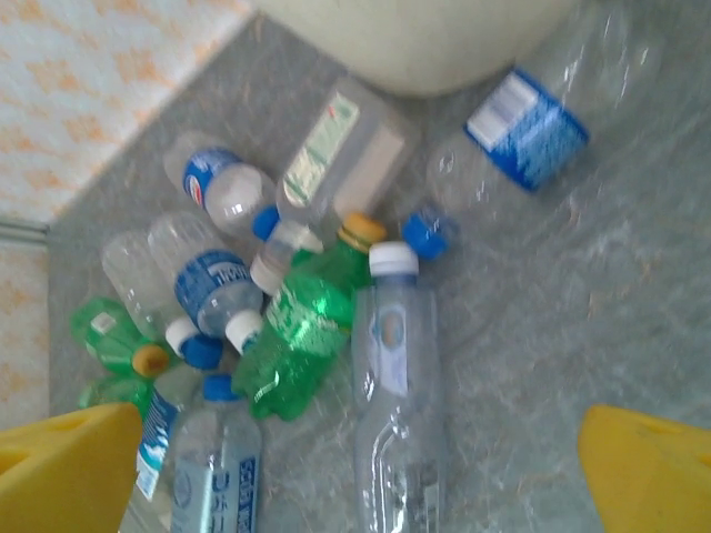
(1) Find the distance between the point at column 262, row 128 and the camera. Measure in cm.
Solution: 42.8cm
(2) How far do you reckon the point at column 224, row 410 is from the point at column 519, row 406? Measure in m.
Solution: 0.234m
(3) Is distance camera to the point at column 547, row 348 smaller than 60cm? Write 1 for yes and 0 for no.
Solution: 1
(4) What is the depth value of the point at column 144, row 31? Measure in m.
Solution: 0.495m
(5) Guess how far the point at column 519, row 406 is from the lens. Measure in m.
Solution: 0.253m
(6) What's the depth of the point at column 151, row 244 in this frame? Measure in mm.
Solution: 408mm
